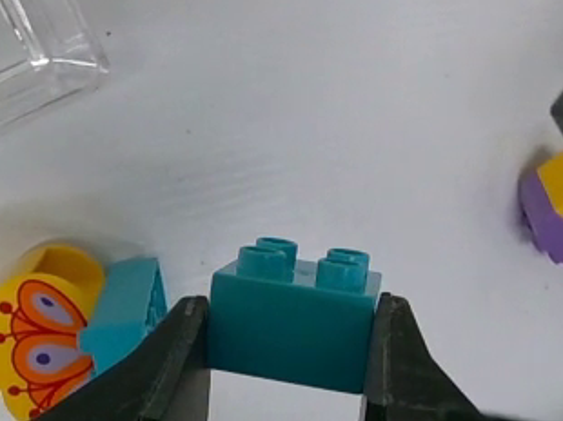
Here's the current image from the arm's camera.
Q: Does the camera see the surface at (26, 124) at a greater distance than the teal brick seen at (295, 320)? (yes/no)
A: yes
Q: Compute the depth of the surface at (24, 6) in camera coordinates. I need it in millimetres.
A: 257 mm
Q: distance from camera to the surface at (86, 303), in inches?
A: 9.6 in
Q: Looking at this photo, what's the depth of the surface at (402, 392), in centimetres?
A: 9.3 cm
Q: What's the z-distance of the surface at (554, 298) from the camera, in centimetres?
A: 42.1 cm
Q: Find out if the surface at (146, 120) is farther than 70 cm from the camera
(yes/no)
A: no
